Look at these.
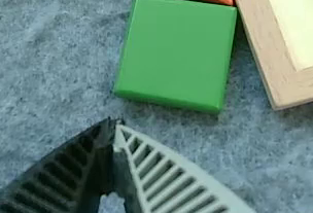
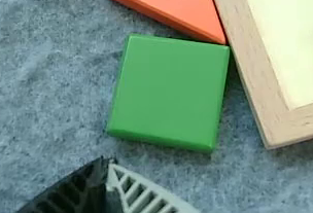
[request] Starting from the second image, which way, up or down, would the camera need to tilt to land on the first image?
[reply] Down.
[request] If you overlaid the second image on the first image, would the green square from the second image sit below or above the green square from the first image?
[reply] Below.
